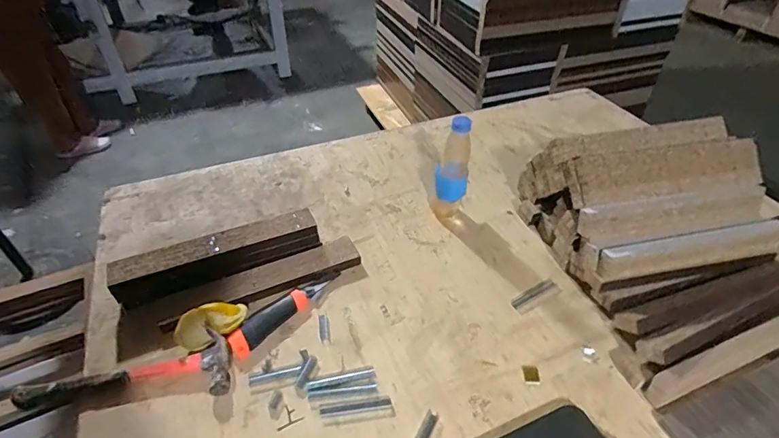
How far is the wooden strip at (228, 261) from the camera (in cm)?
70.7
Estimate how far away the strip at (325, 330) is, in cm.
65.4
